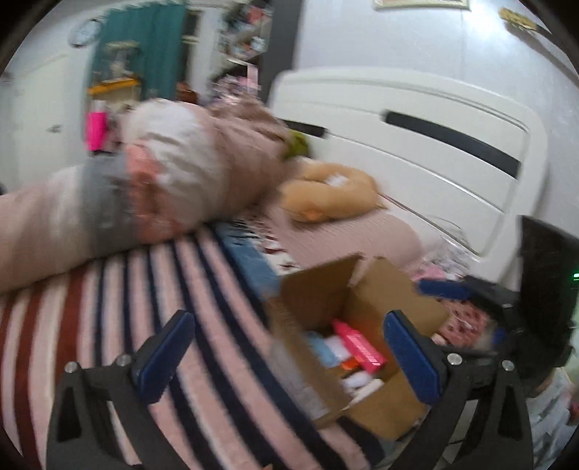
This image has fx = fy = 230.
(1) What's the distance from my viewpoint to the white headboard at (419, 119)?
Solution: roughly 0.606 m
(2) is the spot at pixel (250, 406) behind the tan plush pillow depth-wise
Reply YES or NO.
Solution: NO
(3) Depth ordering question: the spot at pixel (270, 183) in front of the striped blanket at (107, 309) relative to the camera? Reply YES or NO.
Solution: NO
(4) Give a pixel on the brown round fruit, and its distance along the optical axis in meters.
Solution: not found
